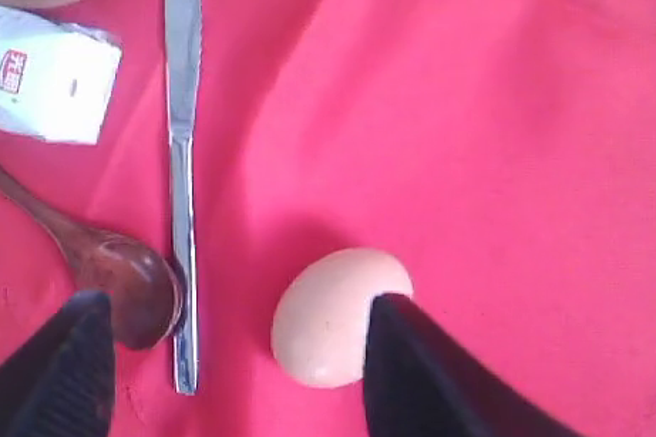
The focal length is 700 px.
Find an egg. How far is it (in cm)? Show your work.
Pixel: (319, 329)
Edges: (295, 379), (376, 249)
Span in pixels = √((376 - 295)² + (379 - 249)²) = 153 px
Physical span ≈ 5.5 cm
Depth = focal length · physical span / span in pixels = 700 · 5.5 / 153 = 25.2 cm
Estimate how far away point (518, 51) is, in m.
0.26
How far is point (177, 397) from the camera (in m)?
0.30
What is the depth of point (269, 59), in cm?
28.7
